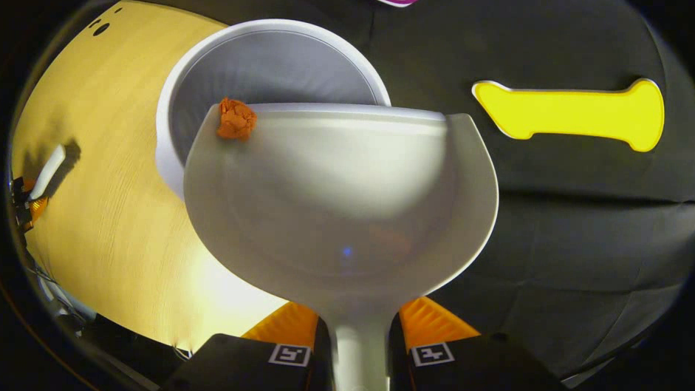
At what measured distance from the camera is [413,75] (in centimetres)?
30.7

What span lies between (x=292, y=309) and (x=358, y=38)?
0.360 meters

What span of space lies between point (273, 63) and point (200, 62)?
9.2 cm

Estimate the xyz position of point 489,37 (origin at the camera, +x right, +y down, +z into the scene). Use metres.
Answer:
(0.156, -0.197, 0.168)

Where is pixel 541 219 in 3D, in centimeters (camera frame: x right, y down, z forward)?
(49.8, 7.9, 45.8)

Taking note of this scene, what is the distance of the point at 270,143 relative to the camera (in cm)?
17.4

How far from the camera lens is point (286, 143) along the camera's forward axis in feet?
0.575

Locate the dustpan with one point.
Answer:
[343,208]

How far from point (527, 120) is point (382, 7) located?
27.4cm

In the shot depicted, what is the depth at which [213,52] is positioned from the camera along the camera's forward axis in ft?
0.558

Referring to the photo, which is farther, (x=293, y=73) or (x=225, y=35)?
(x=293, y=73)

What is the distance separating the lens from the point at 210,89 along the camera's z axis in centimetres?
20.0

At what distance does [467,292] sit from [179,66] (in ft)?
2.610

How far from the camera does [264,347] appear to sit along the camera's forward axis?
67mm

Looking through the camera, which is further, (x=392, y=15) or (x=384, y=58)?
(x=384, y=58)

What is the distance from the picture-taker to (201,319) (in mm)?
341

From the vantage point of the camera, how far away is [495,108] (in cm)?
27.9

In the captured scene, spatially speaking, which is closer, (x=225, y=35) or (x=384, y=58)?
(x=225, y=35)
